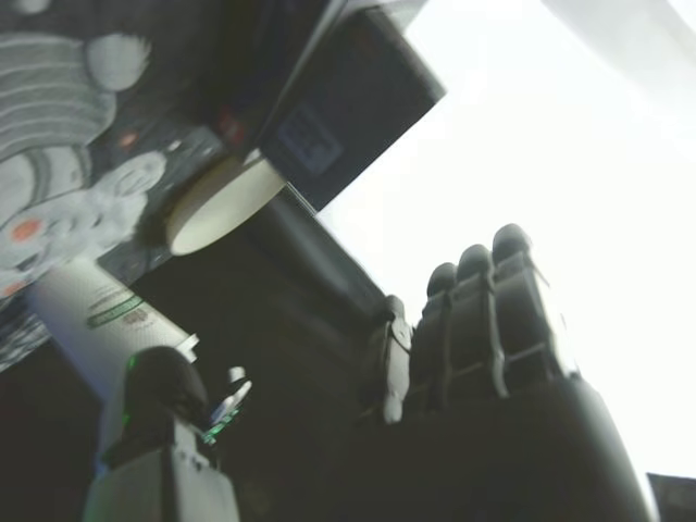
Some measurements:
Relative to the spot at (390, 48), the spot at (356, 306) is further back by 52.1 centimetres.
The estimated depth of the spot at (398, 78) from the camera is 15.9 centimetres.
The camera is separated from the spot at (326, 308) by 67.7 centimetres.
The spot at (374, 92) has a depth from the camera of 16.5 centimetres.
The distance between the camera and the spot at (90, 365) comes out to 22.5 centimetres.
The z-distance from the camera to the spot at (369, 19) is 15.1 centimetres.
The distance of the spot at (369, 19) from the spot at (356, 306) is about 55.9 centimetres.
